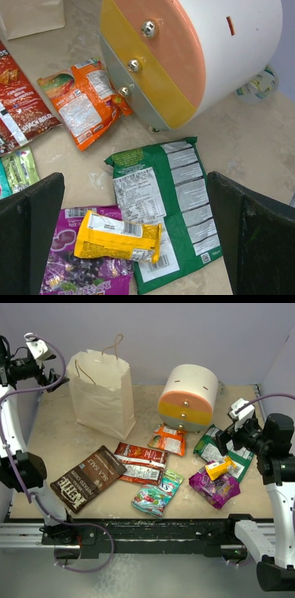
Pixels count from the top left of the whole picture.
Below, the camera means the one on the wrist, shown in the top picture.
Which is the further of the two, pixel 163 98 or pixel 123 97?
pixel 123 97

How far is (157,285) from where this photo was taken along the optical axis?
397 millimetres

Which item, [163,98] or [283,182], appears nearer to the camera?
[163,98]

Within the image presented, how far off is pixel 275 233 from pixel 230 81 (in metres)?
0.294

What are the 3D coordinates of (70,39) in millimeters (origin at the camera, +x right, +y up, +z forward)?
(-165, 230, 507)

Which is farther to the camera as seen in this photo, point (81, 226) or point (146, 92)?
point (146, 92)

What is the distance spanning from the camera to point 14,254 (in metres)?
0.087

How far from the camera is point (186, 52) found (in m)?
0.285

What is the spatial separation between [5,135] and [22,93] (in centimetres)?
8.5

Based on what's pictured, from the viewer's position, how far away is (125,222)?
357 mm

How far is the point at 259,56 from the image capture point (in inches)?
13.74

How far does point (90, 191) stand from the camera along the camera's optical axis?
426mm

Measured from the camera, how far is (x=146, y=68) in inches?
14.12

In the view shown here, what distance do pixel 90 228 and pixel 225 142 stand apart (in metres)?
0.341

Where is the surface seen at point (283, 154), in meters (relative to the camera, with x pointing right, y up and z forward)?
(0.311, -0.016, 0.562)

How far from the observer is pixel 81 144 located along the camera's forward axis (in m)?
0.430

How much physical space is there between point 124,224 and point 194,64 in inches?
9.37
